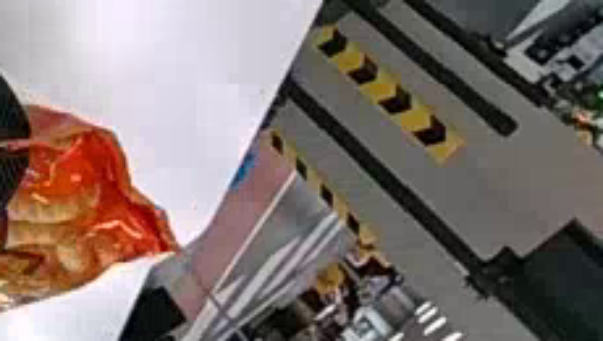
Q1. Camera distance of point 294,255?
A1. Approximately 7.30 metres.

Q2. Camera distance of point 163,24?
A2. Approximately 0.38 metres.

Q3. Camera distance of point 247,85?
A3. Approximately 0.55 metres.

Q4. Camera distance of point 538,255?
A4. Approximately 1.58 metres.

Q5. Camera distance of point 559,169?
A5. Approximately 2.64 metres.

